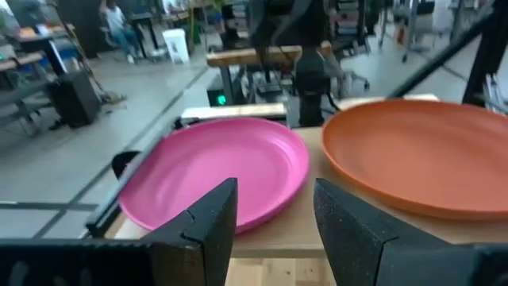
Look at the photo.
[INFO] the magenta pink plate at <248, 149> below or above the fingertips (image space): above
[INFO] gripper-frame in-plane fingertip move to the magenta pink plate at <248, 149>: left 2.0 centimetres; down 5.7 centimetres
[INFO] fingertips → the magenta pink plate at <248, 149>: 20.6 centimetres
